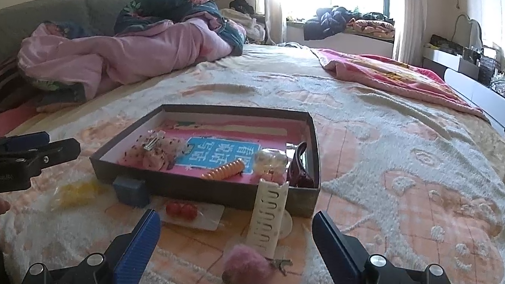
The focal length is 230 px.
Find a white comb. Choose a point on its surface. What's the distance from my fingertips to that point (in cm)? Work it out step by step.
Where the fingertips would meet: at (237, 217), depth ≈ 12.9 cm
White comb: at (270, 213), depth ≈ 19.2 cm
Ahead = object depth - fingertip depth = 19.2 - 12.9 = 6.3 cm
Right of the fingertips ≈ 2.9 cm
Down from the fingertips ≈ 1.5 cm
Total distance = √(ahead² + right² + down²) = √(6.3² + 2.9² + 1.5²) = 7.1 cm
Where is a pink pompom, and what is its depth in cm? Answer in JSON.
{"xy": [246, 265], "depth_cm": 15.2}
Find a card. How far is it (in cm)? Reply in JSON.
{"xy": [183, 209], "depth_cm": 22.2}
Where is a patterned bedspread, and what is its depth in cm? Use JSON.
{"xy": [405, 170], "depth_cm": 29.0}
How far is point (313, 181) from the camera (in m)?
0.247
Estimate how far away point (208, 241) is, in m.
0.207
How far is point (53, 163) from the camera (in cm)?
13.6
